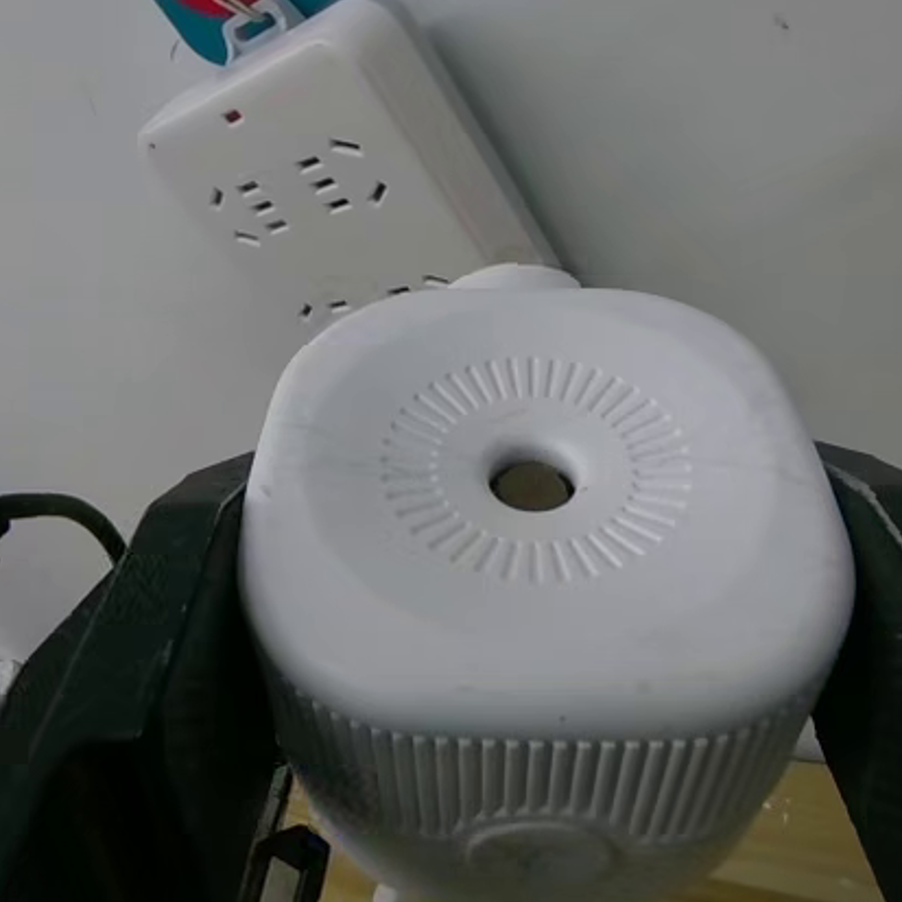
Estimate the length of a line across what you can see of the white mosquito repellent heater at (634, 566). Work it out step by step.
Actual size ≈ 5.1 cm
Edges: (265, 662), (838, 514)
Size in the image = √((838 - 265)² + (662 - 514)²) = 592 px
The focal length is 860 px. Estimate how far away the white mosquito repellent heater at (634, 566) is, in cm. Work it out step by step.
Distance from the camera = focal length × actual size / size in the image = 860 × 5.1 / 592 = 7.4 cm
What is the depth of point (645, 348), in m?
0.090
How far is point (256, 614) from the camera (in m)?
0.071
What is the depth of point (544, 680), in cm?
6.4
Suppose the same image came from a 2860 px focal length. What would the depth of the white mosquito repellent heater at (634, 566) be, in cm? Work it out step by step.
Distance from the camera = focal length × actual size / size in the image = 2860 × 5.1 / 592 = 24.6 cm
